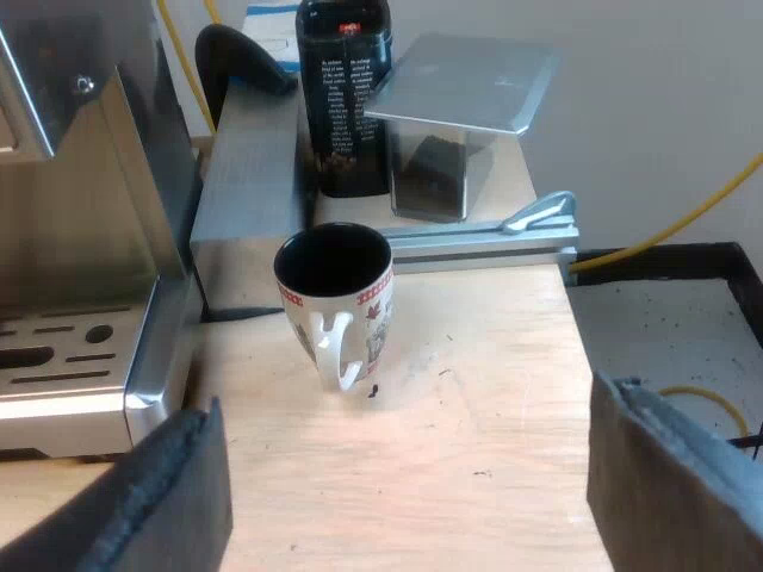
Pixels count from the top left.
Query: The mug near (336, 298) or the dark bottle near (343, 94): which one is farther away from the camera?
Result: dark bottle
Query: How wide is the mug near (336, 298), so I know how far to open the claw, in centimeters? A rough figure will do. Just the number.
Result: 7
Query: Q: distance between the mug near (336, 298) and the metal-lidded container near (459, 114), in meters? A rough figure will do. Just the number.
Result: 0.22
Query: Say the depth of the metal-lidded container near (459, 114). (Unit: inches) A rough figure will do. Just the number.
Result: 24
